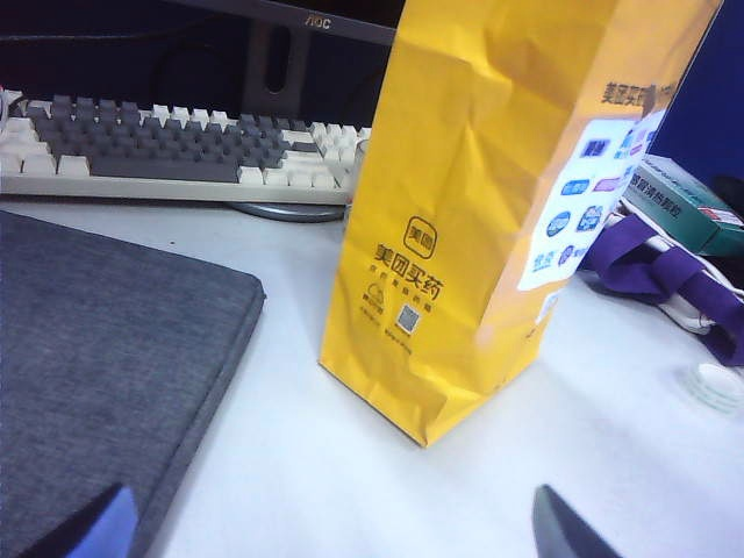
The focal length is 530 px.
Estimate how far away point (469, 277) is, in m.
0.251
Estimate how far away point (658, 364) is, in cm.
45.3
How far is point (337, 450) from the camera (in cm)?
29.6
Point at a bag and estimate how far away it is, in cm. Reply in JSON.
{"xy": [488, 209], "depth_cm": 23.5}
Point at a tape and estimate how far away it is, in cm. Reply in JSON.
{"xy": [715, 385], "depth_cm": 42.9}
